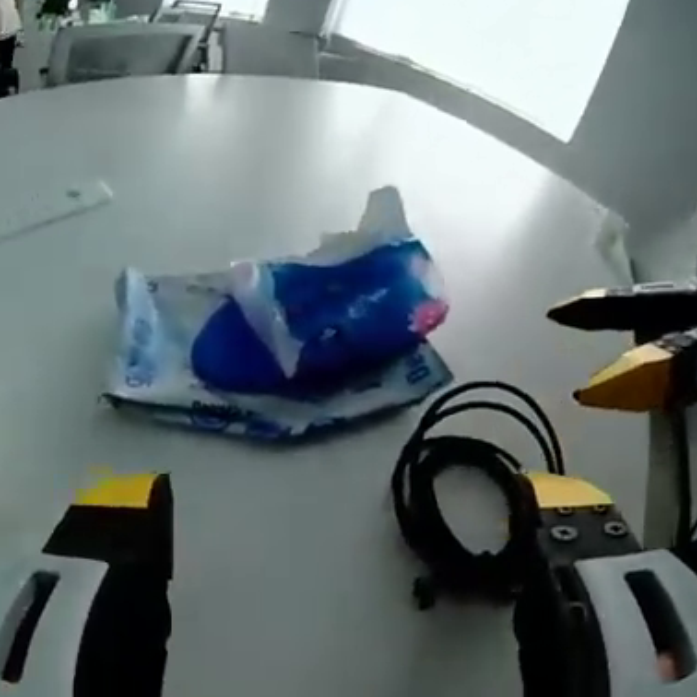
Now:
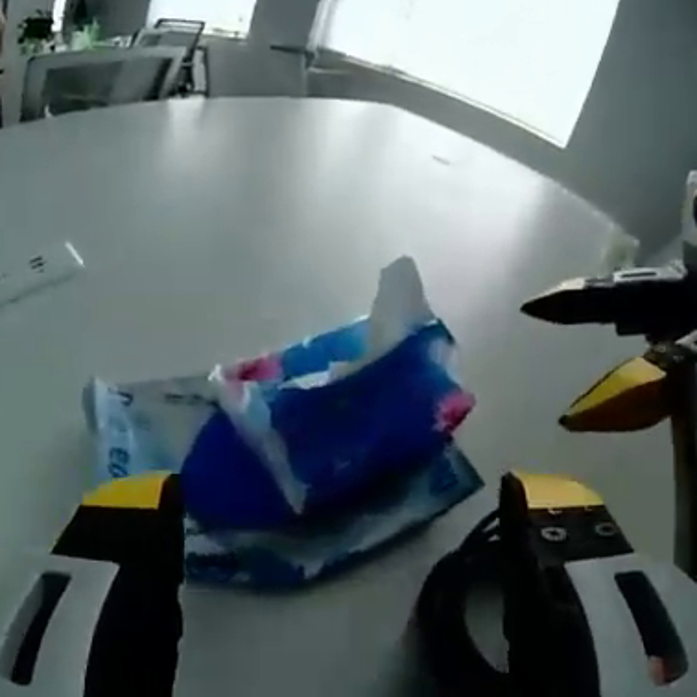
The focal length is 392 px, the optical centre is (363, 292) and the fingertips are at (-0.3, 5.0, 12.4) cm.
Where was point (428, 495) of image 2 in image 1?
[404, 382]
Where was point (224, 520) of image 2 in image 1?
[225, 382]
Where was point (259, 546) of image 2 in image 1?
[253, 406]
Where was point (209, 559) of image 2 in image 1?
[210, 409]
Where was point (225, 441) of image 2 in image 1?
[233, 322]
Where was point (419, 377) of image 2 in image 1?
[397, 283]
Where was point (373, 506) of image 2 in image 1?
[354, 383]
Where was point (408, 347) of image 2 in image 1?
[388, 255]
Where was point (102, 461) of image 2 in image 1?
[128, 330]
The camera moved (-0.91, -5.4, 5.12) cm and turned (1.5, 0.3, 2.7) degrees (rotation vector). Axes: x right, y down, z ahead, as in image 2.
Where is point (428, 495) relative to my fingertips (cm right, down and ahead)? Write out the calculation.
Same point in image 1: (404, 382)
Lens distortion: too large to triangulate
Depth by eye ~ 20.3 cm
Right of the camera ~ 3.8 cm
Down from the camera ~ 11.8 cm
From the fingertips = (right, down, depth) - fingertips = (3.8, 11.8, 20.3) - (-0.3, 5.0, 12.4) = (4.1, 6.8, 7.9) cm
Would closing now pinch that exact spot? no
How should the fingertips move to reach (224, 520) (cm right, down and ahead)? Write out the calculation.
Same point in image 1: (225, 382)
Lens distortion: too large to triangulate
Depth by eye ~ 16.5 cm
Right of the camera ~ -7.1 cm
Down from the camera ~ 11.6 cm
From the fingertips = (right, down, depth) - fingertips = (-7.1, 11.6, 16.5) - (-0.3, 5.0, 12.4) = (-6.8, 6.6, 4.1) cm
Would closing now pinch that exact spot? no
